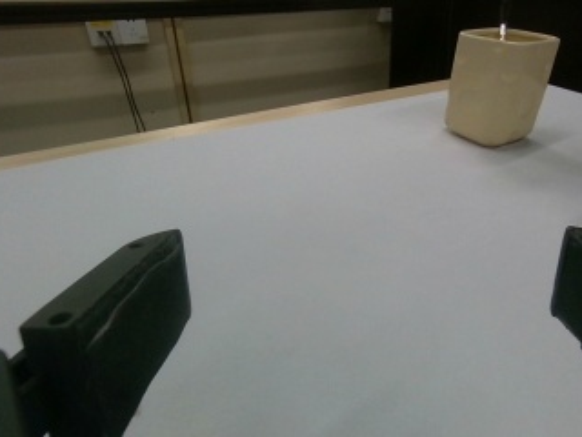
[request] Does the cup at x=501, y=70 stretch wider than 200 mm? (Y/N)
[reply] N.
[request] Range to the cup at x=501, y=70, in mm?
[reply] Approximately 385 mm.
